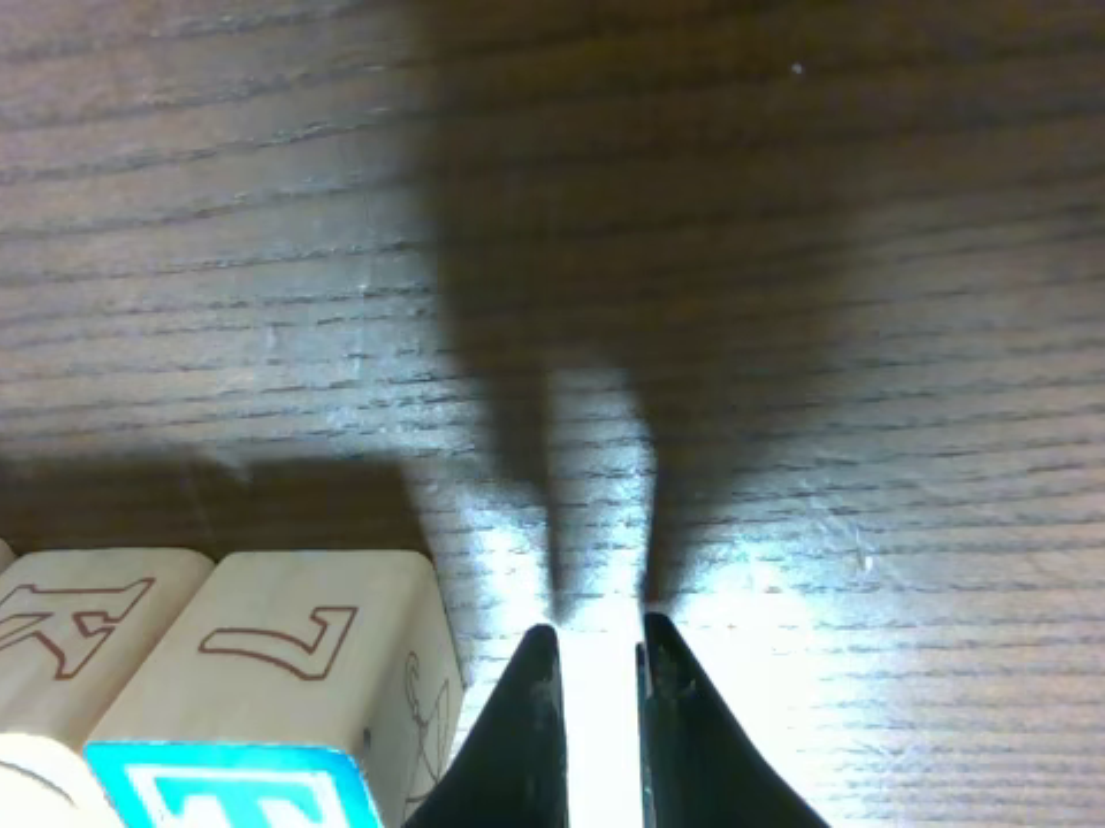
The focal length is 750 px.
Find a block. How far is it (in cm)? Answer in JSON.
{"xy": [279, 721], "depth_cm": 7.7}
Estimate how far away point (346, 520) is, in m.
0.098
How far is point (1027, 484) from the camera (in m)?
0.086
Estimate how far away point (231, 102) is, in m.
0.074
